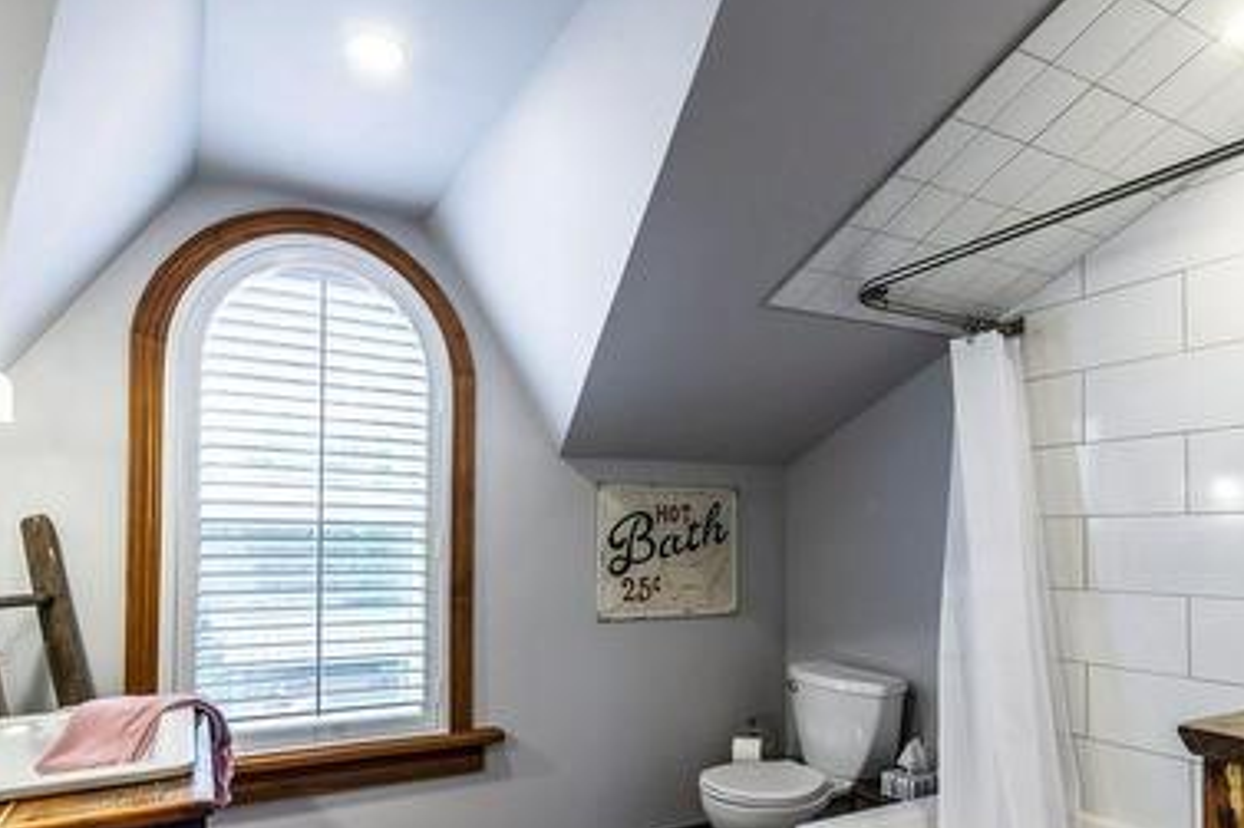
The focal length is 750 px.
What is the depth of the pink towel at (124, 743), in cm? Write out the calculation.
Edge pixels: (38, 760), (231, 797)
True span: about 38.3 cm
Span in the image = sqrt((231 - 38)^2 + (797 - 760)^2) = 197 px
Distance = focal length * true span / span in the image = 750 * 38.3 / 197 = 145.8 cm
